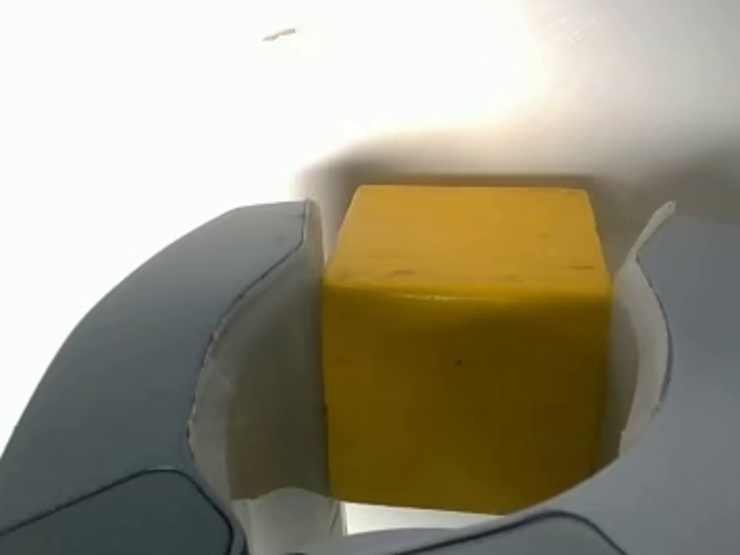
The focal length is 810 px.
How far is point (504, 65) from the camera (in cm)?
14.4
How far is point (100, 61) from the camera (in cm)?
15.8
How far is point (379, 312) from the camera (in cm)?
11.4
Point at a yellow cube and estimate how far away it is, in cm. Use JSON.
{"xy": [464, 294], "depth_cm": 11.2}
